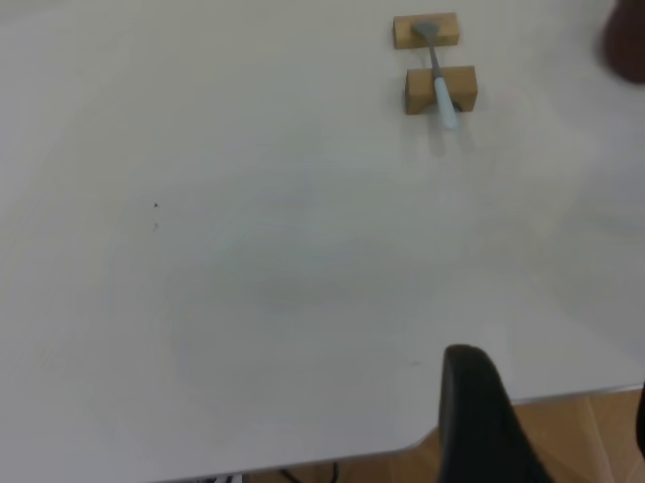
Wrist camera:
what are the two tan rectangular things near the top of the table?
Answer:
They look like small wooden blocks.
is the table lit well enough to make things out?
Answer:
Yes, the table is lit well enough to see the things on it clearly.
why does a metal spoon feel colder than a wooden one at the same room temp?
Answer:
Metal conducts heat away from your hand faster than wood does.
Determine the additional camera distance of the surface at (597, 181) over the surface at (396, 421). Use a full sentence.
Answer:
Along the optical axis, the surface at (597, 181) is offset behind the surface at (396, 421) by 0.080 m.
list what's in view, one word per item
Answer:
Table, blocks, spoon, gripper, floor
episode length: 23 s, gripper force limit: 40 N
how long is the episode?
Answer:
The episode is 23 s long.
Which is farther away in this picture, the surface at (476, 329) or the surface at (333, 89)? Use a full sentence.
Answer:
Comparing the surface at (476, 329) with the surface at (333, 89), the object at greater depth is the surface at (333, 89).
